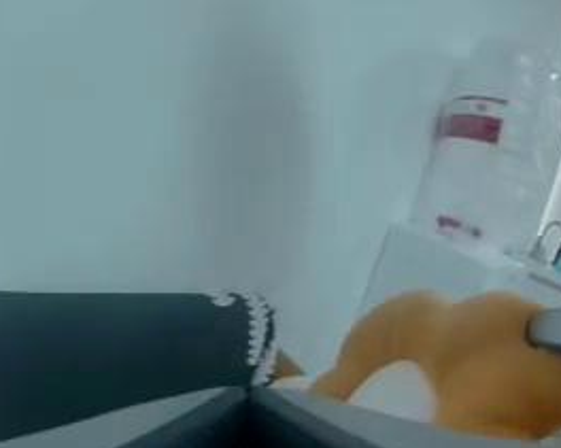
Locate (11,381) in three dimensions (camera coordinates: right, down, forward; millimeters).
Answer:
(-370, 224, 333)

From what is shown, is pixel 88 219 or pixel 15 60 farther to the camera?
pixel 88 219

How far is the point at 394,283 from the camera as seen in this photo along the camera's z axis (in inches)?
31.77

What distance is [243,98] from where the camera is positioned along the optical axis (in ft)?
1.637

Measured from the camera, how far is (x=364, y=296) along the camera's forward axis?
0.879 metres

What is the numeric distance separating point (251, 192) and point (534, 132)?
0.670 meters

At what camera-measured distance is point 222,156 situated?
512 mm

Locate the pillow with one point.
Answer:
(472, 353)

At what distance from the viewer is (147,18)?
0.378 meters

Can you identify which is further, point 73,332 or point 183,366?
point 183,366

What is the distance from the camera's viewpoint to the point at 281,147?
0.571m

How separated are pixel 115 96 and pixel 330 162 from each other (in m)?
0.418

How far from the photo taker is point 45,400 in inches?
14.22

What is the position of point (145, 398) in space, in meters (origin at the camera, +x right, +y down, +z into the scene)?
(-0.212, 0.284, 0.452)

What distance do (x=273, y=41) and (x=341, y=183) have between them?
32.1 cm

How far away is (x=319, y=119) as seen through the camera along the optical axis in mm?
597

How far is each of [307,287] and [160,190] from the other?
16.20 inches

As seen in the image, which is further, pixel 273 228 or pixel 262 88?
pixel 273 228
